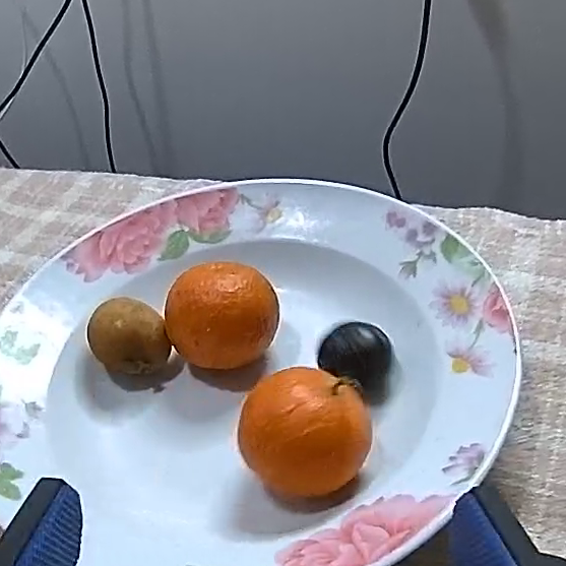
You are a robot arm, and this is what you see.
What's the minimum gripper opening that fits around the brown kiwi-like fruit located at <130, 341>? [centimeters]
About 2.8 cm across.
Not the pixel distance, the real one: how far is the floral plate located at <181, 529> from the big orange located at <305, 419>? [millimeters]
Around 49 mm, point to point.
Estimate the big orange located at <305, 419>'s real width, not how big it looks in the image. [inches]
roughly 1.4 in
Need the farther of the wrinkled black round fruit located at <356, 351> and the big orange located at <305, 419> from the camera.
Looks like the wrinkled black round fruit.
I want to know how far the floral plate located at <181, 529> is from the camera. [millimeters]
173 mm or so.
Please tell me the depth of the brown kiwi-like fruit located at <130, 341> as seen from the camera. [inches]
Roughly 8.4 in from the viewpoint.
